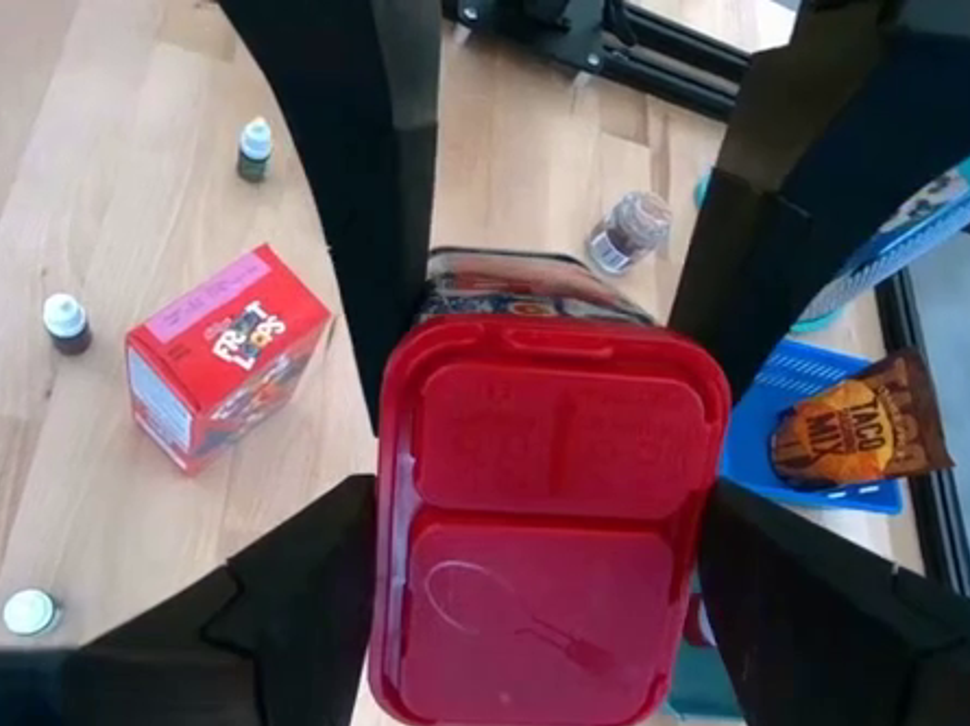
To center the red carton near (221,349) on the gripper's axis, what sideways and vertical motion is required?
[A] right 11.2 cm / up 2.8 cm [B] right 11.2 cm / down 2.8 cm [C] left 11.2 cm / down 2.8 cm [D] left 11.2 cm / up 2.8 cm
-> [C] left 11.2 cm / down 2.8 cm
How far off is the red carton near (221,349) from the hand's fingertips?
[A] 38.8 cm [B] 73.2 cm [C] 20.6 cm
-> [C] 20.6 cm
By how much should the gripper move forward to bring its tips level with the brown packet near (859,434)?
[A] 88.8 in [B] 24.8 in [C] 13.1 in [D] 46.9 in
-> [C] 13.1 in
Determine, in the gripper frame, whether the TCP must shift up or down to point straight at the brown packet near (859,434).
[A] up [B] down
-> [B] down
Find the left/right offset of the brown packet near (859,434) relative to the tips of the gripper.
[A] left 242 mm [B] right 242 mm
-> [B] right 242 mm
